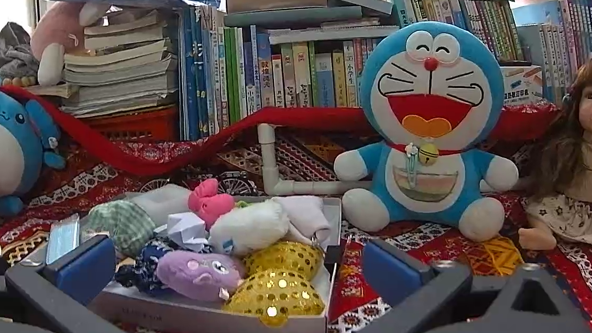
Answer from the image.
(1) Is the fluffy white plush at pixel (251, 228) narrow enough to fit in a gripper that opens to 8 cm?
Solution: Yes.
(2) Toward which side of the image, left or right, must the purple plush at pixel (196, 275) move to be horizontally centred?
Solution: Right.
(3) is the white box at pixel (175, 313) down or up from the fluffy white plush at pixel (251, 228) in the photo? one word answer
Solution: Down.
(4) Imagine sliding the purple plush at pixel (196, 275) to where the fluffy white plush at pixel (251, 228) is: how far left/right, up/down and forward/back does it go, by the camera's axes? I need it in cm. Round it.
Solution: Right: 4 cm, up: 3 cm, forward: 4 cm.
